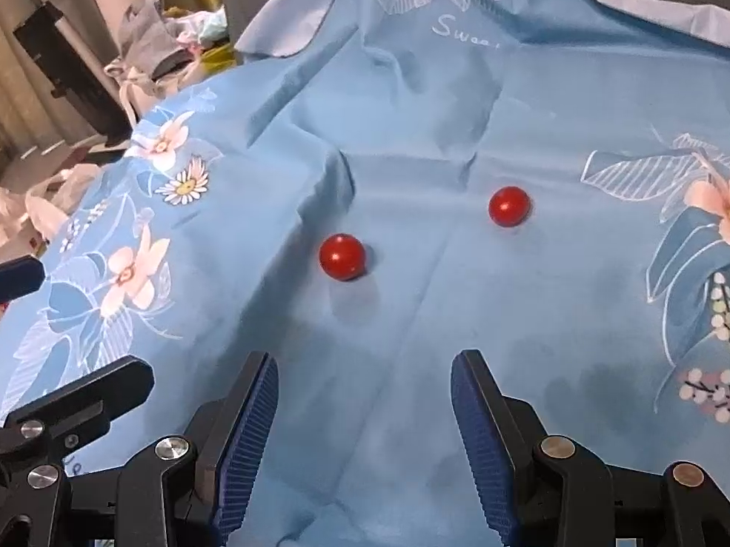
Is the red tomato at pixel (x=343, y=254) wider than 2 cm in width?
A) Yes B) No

A

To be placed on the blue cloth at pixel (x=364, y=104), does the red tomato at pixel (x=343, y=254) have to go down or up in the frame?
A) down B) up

B

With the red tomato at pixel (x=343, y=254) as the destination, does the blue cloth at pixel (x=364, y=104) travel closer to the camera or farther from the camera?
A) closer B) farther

A

